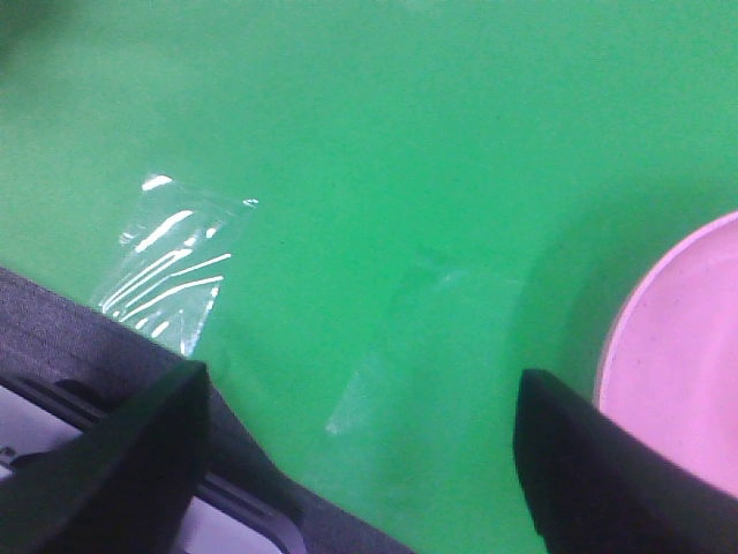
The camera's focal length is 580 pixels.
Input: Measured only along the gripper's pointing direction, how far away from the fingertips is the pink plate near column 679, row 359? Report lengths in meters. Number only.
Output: 0.137
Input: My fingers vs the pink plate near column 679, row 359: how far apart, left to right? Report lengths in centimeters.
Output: 15.0 to the right
